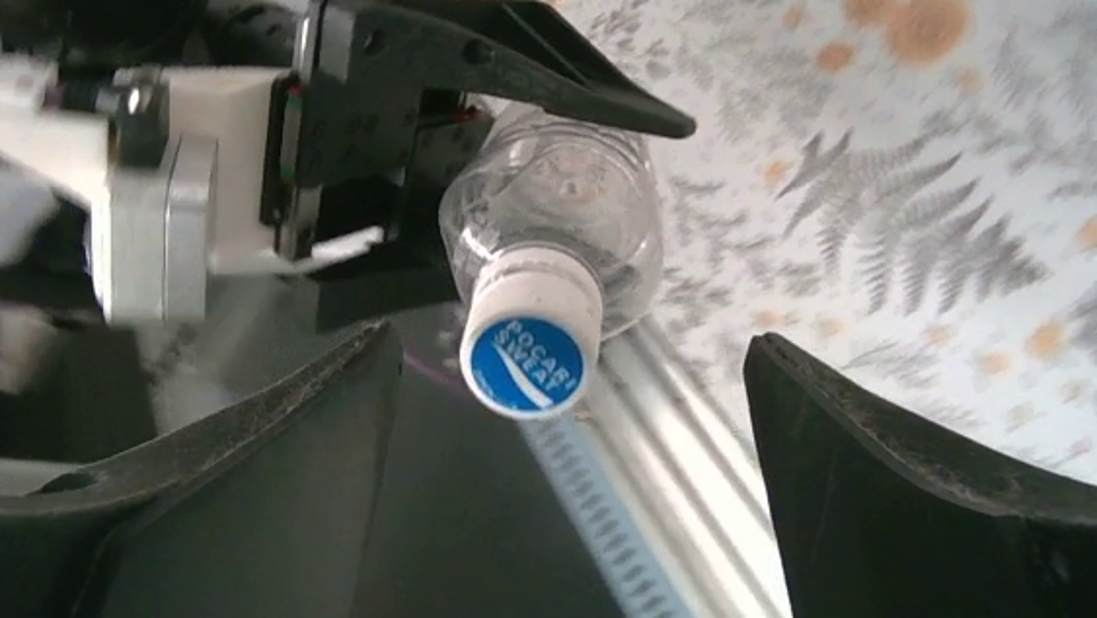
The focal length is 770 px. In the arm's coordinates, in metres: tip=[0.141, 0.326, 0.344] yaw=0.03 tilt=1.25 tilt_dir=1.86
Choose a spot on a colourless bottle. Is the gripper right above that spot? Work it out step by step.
Colourless bottle: pixel (556, 201)
Spot straight below the gripper: (965, 429)
Offset right in the image ≈ -0.035 m
Offset up in the image ≈ 0.048 m
Image right, in the arm's axes = (cos(yaw), sin(yaw)) = (cos(0.03), sin(0.03)) = (1.000, 0.030)
Image up, in the arm's axes = (-sin(yaw), cos(yaw)) = (-0.030, 1.000)
Move = offset right × image right + offset up × image up = -0.035 × (1.000, 0.030) + 0.048 × (-0.030, 1.000) = (-0.036, 0.047) m
New position = tip + move = (0.141, 0.326) + (-0.036, 0.047) = (0.105, 0.373) m
Distance to move = √((-0.036)² + 0.047²) = 0.059 m
Lined up (within 0.02 m)? 0.059 ≥ 0.02, so no
